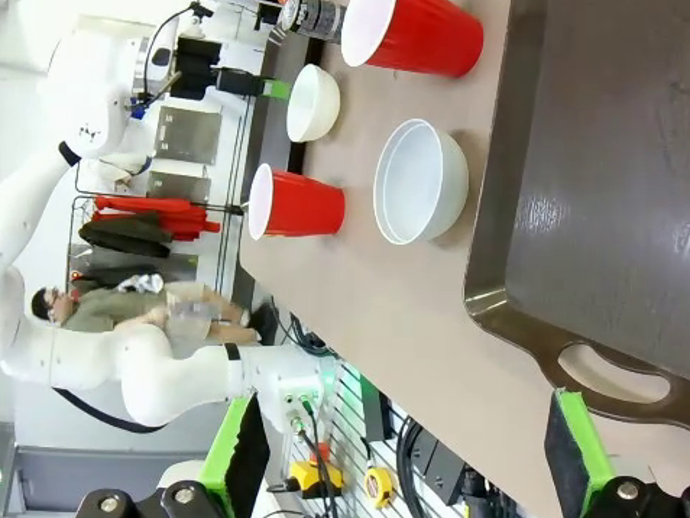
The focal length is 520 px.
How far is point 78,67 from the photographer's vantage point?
59.7cm

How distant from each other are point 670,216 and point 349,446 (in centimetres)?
77.8

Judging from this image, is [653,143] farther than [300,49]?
No

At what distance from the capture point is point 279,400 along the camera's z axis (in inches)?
39.39

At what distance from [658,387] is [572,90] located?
215 millimetres

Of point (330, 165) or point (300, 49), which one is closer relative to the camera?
point (330, 165)

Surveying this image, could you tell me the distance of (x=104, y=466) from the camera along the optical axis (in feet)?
14.819

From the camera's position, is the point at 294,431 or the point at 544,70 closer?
the point at 544,70

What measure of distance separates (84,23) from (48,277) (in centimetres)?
213.7

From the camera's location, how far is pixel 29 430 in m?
4.084

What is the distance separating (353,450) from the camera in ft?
2.984

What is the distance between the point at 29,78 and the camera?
12.042 ft

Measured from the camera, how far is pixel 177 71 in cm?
64.5

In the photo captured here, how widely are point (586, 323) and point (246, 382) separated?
76.4 centimetres

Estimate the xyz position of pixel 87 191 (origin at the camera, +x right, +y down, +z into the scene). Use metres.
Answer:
(-2.127, -0.543, 3.947)

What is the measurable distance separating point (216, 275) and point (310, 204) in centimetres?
397.5

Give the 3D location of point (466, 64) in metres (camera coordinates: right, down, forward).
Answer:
(0.110, -0.180, 0.453)

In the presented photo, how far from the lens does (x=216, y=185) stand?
4329 millimetres

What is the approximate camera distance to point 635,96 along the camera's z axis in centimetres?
29.1

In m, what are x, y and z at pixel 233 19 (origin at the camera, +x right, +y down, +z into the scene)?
(-0.920, -1.901, 3.841)

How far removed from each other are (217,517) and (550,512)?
1.070 ft

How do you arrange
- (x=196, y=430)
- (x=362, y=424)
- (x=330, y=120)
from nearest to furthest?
(x=330, y=120) → (x=362, y=424) → (x=196, y=430)

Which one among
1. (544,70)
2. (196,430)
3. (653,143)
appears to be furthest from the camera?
(196,430)
